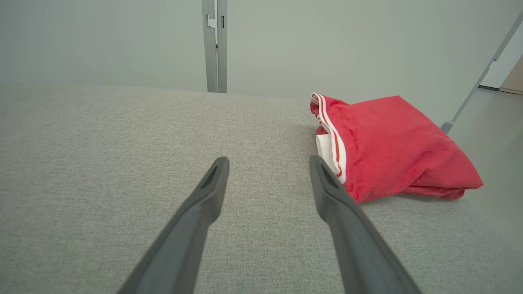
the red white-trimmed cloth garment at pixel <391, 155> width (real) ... 17.6 cm
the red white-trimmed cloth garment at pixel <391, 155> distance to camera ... 23.8 cm
